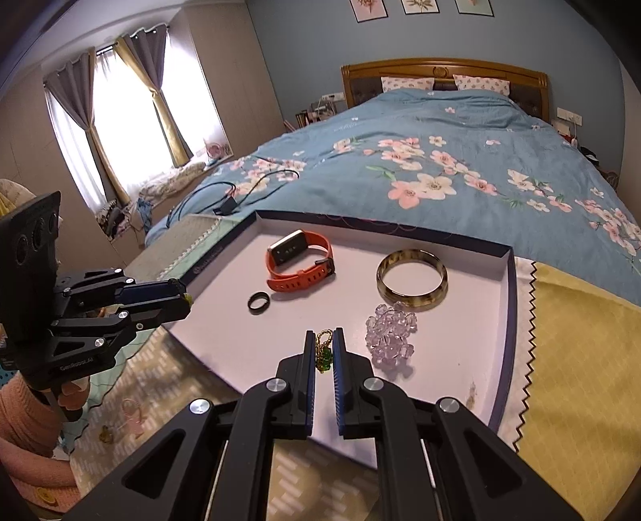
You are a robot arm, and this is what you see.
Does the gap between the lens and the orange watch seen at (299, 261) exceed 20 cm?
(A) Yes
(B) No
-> (A)
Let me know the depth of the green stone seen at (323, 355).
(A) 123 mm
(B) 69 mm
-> (A)
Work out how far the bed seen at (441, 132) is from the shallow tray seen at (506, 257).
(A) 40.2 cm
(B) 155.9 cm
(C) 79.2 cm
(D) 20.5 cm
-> (C)
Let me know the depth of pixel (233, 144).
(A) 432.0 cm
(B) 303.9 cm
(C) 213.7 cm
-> (C)
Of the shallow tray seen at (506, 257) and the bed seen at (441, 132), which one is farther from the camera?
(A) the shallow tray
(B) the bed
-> (B)
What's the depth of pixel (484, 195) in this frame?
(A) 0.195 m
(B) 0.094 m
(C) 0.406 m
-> (C)
